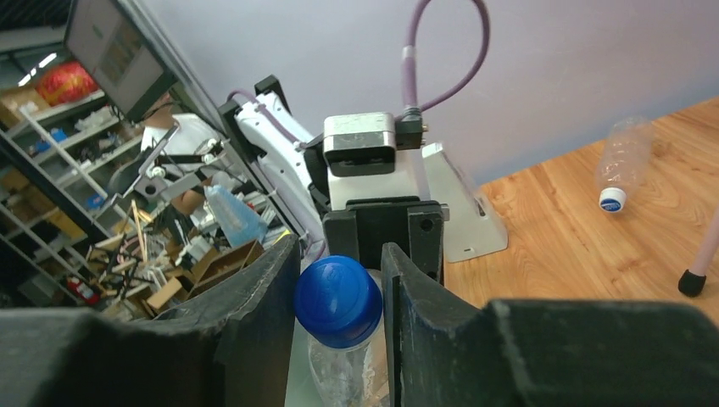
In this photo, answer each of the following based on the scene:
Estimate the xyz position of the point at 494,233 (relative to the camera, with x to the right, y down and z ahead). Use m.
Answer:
(0.225, 0.052, 0.589)

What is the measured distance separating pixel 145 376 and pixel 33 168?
4.915 metres

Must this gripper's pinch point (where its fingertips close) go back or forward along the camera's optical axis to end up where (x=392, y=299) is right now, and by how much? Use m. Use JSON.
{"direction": "back", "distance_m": 0.054}

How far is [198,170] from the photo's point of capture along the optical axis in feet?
2.776

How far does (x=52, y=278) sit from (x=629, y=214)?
18.200 feet

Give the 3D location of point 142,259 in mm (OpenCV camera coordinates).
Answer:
(-1846, 505, 3120)

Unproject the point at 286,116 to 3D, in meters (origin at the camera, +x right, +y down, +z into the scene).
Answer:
(-0.089, -0.108, 0.464)

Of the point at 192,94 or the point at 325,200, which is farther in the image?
the point at 192,94

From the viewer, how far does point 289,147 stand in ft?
1.431

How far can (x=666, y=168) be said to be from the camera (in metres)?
0.563

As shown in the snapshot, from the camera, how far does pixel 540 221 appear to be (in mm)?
607

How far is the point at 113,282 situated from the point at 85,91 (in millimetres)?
2134

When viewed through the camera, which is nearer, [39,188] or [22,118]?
[22,118]

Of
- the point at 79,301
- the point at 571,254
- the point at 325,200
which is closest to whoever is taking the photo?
the point at 325,200

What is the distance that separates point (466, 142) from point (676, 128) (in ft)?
1.152

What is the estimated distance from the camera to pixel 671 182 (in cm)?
53.6

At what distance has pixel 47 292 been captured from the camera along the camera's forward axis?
4241 mm

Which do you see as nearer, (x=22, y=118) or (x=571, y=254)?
(x=571, y=254)

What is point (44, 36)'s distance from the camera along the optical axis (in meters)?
3.814

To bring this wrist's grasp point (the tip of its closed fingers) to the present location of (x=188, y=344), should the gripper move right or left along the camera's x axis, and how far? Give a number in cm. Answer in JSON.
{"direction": "left", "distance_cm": 1.8}

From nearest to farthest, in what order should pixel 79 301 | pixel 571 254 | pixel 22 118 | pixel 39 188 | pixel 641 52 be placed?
pixel 571 254, pixel 641 52, pixel 22 118, pixel 39 188, pixel 79 301

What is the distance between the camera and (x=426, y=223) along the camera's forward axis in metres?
0.222

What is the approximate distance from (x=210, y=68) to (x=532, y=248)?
0.705 m

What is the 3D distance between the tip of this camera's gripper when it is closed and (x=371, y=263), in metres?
0.095

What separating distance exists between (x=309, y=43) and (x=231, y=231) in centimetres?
64.2

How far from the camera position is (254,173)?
31.64 inches

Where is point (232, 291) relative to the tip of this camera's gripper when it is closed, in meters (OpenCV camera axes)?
(-0.025, 0.004, -0.059)
